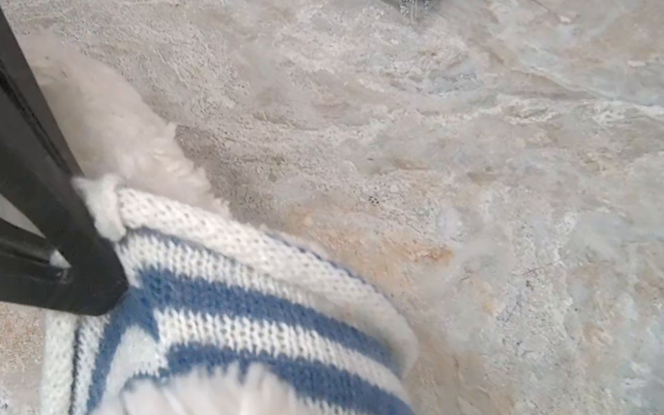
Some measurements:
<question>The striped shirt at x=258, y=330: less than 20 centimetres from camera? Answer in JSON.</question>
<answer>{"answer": true}</answer>
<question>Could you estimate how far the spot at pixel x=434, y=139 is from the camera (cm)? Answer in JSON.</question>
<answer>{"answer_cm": 37.3}</answer>
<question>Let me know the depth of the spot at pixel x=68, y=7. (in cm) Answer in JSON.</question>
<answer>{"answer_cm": 39.4}</answer>
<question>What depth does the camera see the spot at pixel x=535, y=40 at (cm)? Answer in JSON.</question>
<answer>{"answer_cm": 43.9}</answer>
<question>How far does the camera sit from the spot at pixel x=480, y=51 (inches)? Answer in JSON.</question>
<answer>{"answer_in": 16.7}</answer>
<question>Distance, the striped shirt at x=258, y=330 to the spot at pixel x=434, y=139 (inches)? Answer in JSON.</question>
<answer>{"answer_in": 10.6}</answer>
